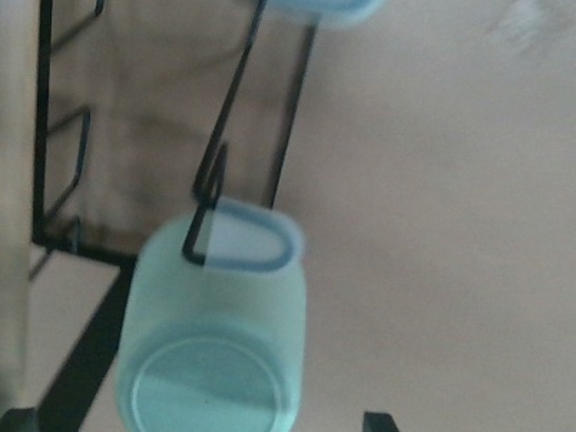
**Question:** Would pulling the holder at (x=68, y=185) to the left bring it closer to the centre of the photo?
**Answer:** no

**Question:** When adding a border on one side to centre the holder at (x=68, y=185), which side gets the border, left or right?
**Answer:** left

